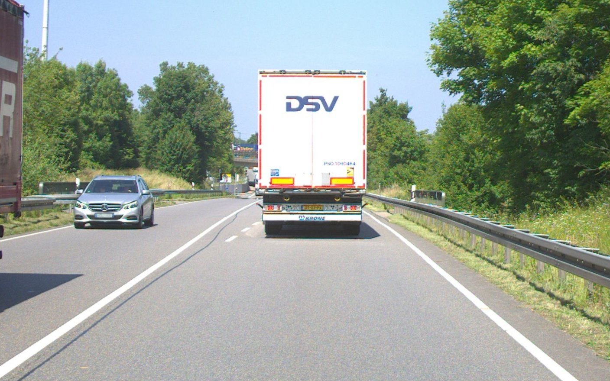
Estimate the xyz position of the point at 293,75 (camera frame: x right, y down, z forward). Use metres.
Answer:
(-0.25, -2.63, 34.24)

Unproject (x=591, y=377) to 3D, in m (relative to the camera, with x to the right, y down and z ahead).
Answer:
(2.22, 1.44, 11.45)

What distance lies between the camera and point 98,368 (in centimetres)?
1153

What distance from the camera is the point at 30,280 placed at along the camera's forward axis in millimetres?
20384

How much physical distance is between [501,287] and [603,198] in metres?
22.8

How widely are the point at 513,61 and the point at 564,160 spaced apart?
4.49 metres

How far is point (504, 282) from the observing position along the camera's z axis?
69.8ft

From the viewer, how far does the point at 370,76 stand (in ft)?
112

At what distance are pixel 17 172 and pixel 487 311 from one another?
6033 millimetres

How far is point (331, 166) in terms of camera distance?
1362 inches

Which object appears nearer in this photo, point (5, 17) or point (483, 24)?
point (5, 17)

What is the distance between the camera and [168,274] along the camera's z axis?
22.1 meters

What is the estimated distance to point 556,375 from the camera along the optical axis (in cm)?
1135

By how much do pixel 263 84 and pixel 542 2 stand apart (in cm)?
1378

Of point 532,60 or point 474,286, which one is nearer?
point 474,286

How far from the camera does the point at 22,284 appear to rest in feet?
65.4

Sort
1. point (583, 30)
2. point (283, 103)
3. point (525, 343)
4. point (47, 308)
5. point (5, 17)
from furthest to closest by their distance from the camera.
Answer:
point (583, 30), point (283, 103), point (5, 17), point (47, 308), point (525, 343)

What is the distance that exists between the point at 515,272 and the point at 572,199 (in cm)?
2208

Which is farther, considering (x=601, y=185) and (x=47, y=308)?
(x=601, y=185)

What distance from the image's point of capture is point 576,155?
144 feet

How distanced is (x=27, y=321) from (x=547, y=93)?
33044mm

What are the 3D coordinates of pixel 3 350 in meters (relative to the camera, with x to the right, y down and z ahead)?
(-2.53, 1.34, 12.53)

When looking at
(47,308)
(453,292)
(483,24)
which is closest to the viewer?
(47,308)
